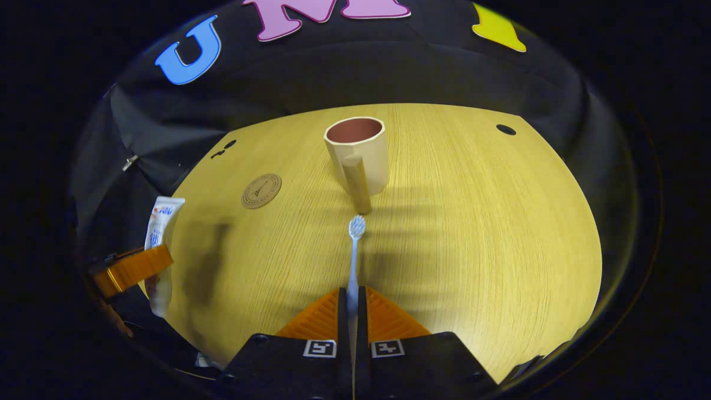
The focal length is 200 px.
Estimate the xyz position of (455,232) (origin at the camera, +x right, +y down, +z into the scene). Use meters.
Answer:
(0.126, 0.044, 0.213)

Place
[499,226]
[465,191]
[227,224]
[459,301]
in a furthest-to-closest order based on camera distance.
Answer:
[227,224]
[465,191]
[499,226]
[459,301]

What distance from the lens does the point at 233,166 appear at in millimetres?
432

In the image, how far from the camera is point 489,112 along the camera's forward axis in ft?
1.283

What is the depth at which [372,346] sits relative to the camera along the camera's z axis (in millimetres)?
58

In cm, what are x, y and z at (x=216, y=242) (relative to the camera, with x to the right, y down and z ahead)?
(-25.3, 8.5, 27.2)

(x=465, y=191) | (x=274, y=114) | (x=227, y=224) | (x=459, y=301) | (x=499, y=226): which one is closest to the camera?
(x=459, y=301)

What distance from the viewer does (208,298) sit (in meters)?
0.200

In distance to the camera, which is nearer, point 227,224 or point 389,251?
point 389,251

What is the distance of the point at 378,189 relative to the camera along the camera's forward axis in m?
0.272

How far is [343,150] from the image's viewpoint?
21.3 centimetres

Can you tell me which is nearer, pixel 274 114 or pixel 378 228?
pixel 378 228

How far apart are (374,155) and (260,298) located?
0.844ft

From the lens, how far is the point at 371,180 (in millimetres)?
251

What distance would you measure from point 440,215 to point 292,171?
0.277 meters

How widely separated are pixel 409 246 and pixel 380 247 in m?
0.035

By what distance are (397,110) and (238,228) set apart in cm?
48.7

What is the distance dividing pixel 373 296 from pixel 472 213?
19.0 cm

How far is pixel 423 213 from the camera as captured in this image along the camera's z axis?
0.790 ft

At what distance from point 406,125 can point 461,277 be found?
36.3 centimetres

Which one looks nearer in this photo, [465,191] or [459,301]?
[459,301]

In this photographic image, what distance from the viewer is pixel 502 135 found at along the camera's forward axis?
320 millimetres

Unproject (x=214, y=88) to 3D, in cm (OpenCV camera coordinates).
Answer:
(-45.0, -42.3, 38.2)
